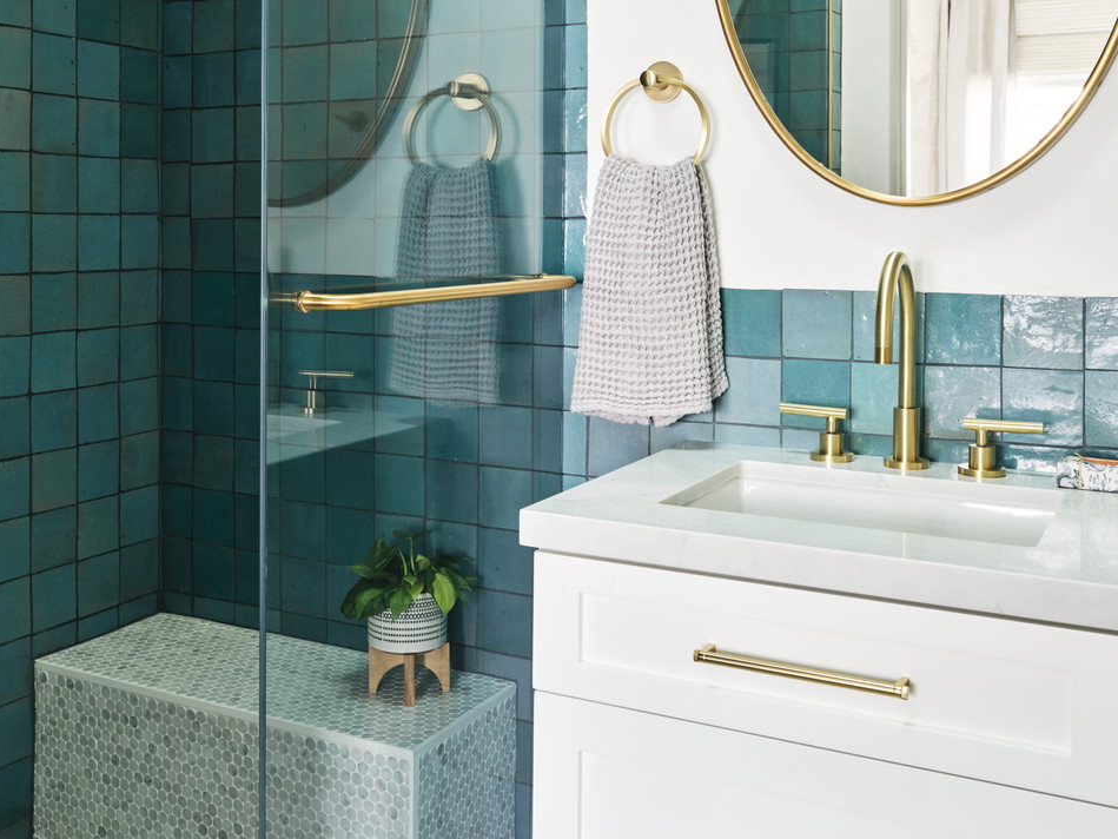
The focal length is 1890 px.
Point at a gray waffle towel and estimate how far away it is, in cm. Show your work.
Location: (650, 296)
Endpoints: (645, 421), (653, 166)
Apparent span = √((653 − 645)² + (421 − 166)²) = 255 px
Real span ≈ 38.4 cm
Distance from the camera = focal length × real span ÷ apparent span = 1890 × 38.4 ÷ 255 = 284.6 cm
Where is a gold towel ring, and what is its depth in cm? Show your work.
Location: (660, 91)
Endpoints: (614, 94), (706, 107)
Apparent span = √((706 − 614)² + (107 − 94)²) = 93 px
Real span ≈ 14.2 cm
Distance from the camera = focal length × real span ÷ apparent span = 1890 × 14.2 ÷ 93 = 288.6 cm
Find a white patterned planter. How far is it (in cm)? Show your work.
Location: (408, 628)
Endpoints: (368, 638), (445, 619)
Apparent span = √((445 − 368)² + (638 − 619)²) = 79 px
Real span ≈ 11.2 cm
Distance from the camera = focal length × real span ÷ apparent span = 1890 × 11.2 ÷ 79 = 267.9 cm
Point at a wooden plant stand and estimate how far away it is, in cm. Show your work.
Location: (408, 667)
Endpoints: (368, 669), (450, 667)
Apparent span = √((450 − 368)² + (669 − 667)²) = 82 px
Real span ≈ 11.6 cm
Distance from the camera = focal length × real span ÷ apparent span = 1890 × 11.6 ÷ 82 = 267.4 cm
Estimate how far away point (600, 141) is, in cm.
298.1
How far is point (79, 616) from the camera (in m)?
3.457
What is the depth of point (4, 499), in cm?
329.5
